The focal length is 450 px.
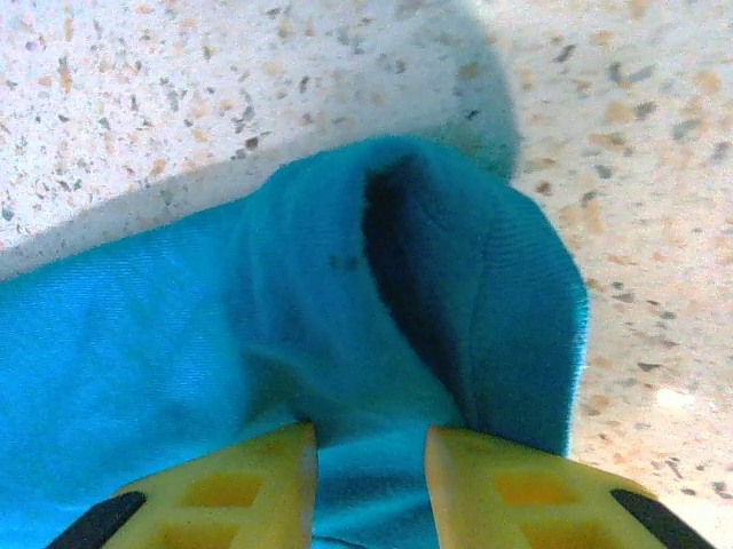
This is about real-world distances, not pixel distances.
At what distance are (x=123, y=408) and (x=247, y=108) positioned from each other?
0.251ft

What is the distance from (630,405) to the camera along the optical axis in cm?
7.8

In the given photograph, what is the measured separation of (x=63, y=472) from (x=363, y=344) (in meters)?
0.097

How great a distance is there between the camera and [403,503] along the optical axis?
98 millimetres

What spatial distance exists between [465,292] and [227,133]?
0.172 feet

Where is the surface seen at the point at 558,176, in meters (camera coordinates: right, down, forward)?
(0.029, -0.016, 0.069)

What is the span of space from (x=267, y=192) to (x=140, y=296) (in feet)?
0.128

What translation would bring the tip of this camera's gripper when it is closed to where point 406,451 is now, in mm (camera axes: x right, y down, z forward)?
(6, 1, 0)

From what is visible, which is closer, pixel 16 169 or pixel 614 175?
pixel 614 175

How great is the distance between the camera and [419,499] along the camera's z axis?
0.096 meters

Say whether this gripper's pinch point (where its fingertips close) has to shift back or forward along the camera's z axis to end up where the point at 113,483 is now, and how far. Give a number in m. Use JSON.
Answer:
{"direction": "forward", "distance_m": 0.022}

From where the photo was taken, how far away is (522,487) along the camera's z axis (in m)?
0.069

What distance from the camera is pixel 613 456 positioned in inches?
3.26

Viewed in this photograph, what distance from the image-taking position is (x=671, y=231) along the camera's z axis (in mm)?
66

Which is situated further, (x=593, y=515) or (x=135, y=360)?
(x=135, y=360)

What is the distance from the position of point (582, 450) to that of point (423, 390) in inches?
1.28

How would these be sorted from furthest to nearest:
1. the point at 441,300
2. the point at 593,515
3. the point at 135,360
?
the point at 135,360
the point at 441,300
the point at 593,515

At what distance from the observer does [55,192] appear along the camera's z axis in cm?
10.3

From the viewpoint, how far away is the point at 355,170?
0.232ft

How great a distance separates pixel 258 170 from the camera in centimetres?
8.4

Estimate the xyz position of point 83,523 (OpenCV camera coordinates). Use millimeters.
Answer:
(-37, 31, 57)

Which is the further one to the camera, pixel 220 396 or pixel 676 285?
pixel 220 396

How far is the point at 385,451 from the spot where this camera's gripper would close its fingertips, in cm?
0.3

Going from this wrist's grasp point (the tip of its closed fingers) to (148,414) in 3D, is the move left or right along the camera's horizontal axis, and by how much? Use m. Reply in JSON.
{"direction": "left", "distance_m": 0.053}

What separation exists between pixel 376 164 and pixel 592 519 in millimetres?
58

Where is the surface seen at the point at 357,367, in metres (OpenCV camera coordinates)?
(-0.002, 0.016, 0.083)

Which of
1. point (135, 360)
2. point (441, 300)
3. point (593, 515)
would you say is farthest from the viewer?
point (135, 360)
